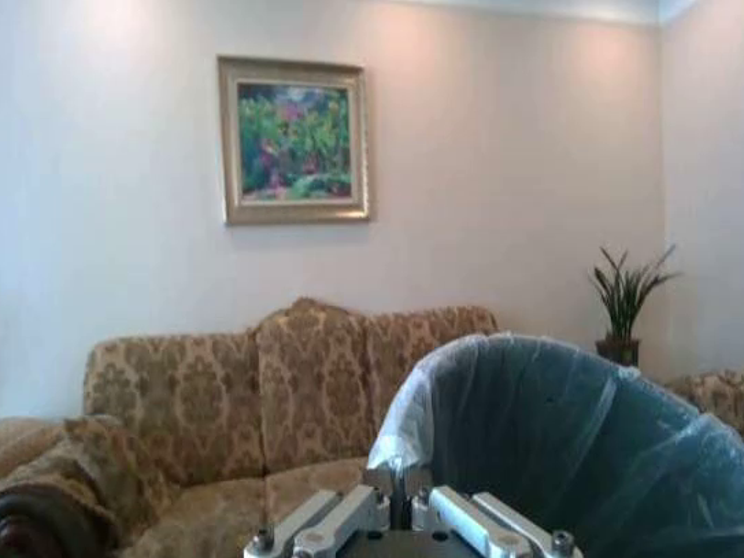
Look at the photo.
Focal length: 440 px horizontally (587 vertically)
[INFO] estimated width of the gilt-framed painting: 0.77 m
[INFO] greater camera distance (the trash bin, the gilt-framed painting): the gilt-framed painting
